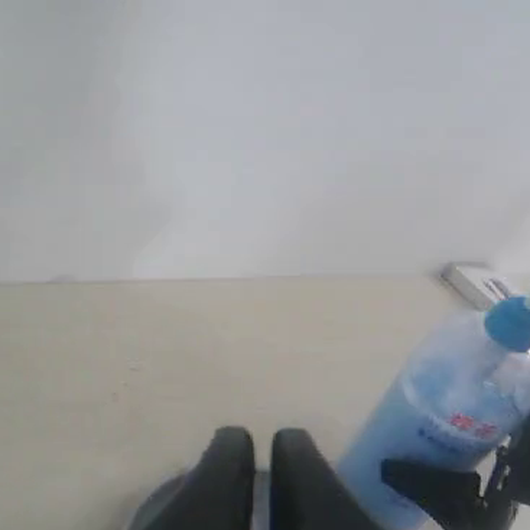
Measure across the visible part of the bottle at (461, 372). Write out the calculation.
True size ≈ 8.5 cm
Endpoints: (427, 338), (516, 427)
Size in pixels = √((516 - 427)² + (427 - 338)²) = 126 px
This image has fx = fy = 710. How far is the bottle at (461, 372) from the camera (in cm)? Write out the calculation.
Distance = focal length × true size / size in pixels = 710 × 8.5 / 126 = 47.9 cm
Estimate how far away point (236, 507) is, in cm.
8.7
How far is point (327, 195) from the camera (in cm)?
71.4
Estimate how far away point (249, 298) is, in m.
0.746
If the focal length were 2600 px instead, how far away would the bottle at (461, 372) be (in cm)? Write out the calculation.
Distance = focal length × true size / size in pixels = 2600 × 8.5 / 126 = 175.4 cm
